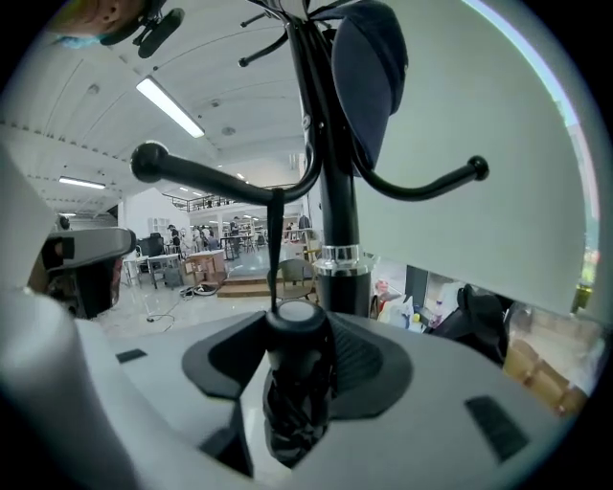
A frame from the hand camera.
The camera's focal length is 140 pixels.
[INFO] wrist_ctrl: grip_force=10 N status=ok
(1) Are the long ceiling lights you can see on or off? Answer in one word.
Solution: On
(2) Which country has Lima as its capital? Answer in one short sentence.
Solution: Lima is the capital of Peru.
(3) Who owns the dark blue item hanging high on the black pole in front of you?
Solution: Can't tell from the photo.
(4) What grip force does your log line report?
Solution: The log line reports a grip force of 10 N.
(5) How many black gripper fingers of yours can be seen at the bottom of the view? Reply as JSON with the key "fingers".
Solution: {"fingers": 2}
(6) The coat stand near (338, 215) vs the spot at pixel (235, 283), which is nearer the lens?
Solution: coat stand near (338, 215)
